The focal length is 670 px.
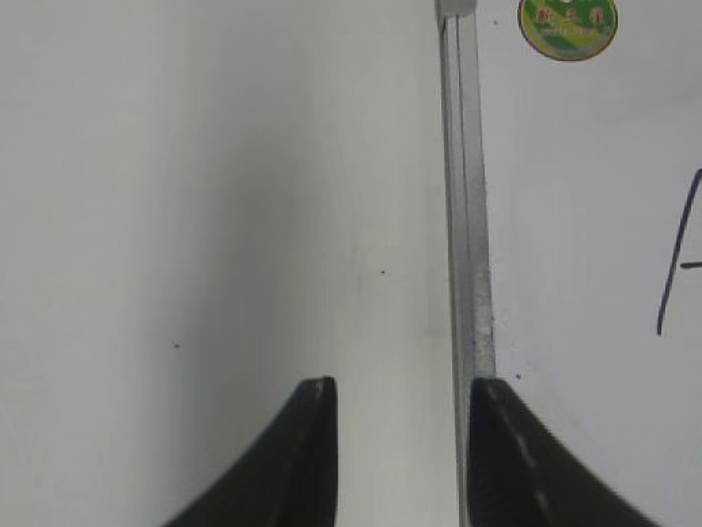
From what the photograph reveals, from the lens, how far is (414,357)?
345 millimetres

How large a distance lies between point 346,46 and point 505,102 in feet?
0.321

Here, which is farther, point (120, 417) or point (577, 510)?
point (120, 417)

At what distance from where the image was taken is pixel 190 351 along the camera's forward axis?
0.352 m

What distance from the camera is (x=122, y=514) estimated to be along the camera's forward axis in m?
0.335

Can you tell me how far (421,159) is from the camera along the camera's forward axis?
0.370 metres

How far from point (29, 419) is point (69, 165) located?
0.136 m

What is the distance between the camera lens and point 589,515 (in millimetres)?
75

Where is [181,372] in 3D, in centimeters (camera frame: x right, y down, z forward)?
(-8.7, 5.6, 34.9)

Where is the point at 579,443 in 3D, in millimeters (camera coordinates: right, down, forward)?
(113, 89, 330)

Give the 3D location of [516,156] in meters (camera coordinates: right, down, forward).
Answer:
(0.092, -0.059, 0.365)

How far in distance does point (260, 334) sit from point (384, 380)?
0.069 m

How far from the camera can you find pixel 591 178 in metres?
0.360

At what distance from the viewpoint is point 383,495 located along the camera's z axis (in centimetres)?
33.1

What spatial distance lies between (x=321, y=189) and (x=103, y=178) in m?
0.120

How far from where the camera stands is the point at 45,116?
38.6 cm

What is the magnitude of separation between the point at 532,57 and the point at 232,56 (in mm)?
173

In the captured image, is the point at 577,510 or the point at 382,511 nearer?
the point at 577,510

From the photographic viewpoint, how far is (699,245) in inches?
13.75

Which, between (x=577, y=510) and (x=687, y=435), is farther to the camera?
(x=687, y=435)

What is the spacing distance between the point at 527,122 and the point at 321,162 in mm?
118
